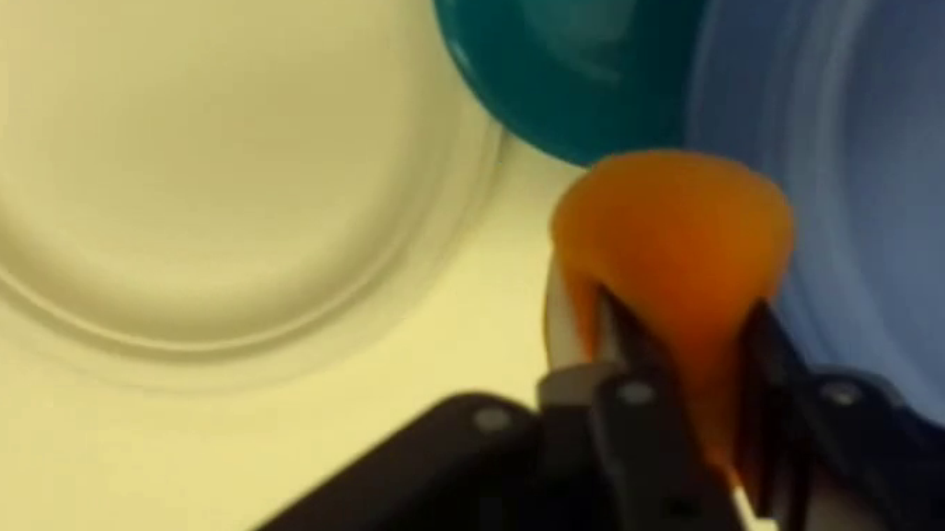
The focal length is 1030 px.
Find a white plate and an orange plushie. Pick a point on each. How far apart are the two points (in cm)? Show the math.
White plate: at (182, 142), depth ≈ 27.8 cm
Orange plushie: at (676, 236), depth ≈ 14.8 cm
Offset across the image ≈ 11.1 cm
Depth offset = 27.8 − 14.8 = 13.0 cm
Distance = √(offset across the image² + depth offset²) = √(11.1² + 13.0²) = 17.1 cm
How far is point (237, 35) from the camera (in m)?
0.27
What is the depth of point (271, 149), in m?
0.27
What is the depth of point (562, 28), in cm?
24.6
